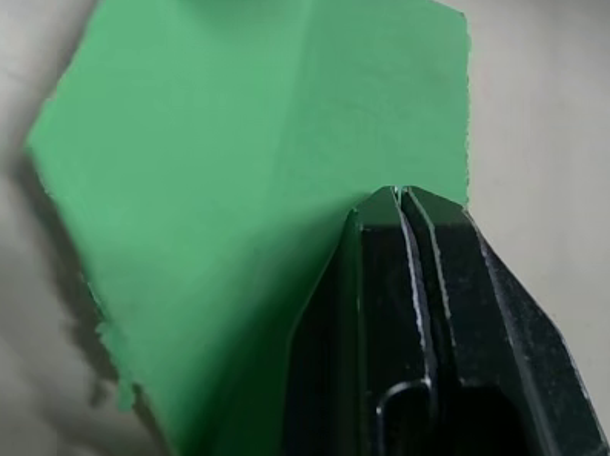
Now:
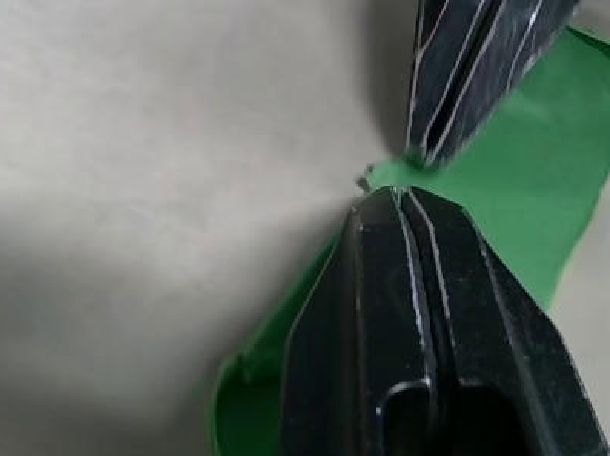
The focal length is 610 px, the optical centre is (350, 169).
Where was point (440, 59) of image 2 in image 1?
moved
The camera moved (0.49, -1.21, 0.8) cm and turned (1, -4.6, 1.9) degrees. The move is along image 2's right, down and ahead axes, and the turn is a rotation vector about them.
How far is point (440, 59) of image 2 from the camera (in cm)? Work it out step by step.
In image 1: it moved, so can't triangulate
Depth by eye ≈ 10.4 cm
